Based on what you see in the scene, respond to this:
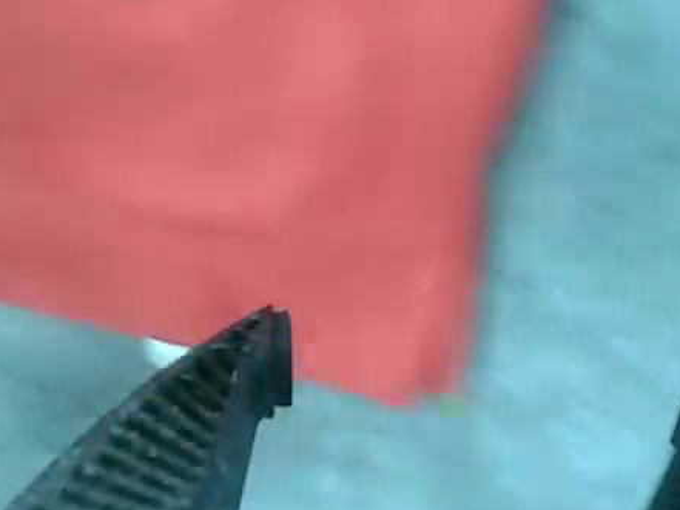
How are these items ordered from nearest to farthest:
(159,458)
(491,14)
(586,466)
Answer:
(159,458)
(491,14)
(586,466)

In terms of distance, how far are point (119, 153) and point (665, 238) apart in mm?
144

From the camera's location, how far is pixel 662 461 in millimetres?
193

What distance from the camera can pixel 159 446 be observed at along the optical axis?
96mm

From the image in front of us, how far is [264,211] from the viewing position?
0.19m

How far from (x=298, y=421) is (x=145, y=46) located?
113 millimetres

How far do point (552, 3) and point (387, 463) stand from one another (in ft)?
0.43

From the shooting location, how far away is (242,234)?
0.19 m

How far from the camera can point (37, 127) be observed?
0.631 ft

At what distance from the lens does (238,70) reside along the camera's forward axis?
0.18 meters

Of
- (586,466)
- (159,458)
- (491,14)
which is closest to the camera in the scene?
(159,458)

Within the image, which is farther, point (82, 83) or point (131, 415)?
point (82, 83)

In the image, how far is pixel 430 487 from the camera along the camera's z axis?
20.7 centimetres

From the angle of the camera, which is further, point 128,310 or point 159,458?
point 128,310

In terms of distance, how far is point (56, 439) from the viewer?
0.729 feet

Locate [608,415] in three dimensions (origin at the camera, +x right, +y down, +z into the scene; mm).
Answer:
(73, 43, 192)

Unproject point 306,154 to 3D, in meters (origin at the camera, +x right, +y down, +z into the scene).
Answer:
(-0.009, -0.026, 0.183)

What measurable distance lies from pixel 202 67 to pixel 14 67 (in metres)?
0.05

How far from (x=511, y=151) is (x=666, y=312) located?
5.8cm

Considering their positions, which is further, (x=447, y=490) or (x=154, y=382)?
(x=447, y=490)

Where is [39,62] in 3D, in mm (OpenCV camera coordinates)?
(-81, -52, 187)

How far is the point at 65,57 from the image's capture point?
18.5cm

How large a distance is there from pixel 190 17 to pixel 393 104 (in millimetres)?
57
